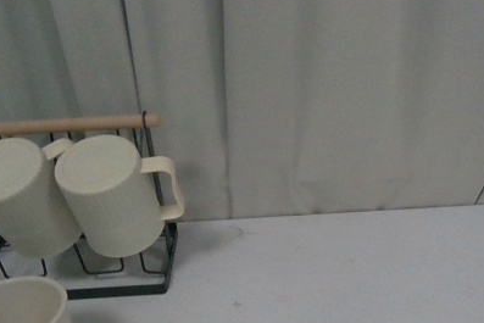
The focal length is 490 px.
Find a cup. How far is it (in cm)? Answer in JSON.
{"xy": [103, 176], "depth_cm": 42.8}
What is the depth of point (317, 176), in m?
0.628
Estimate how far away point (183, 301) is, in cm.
51.9
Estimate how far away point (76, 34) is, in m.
0.487
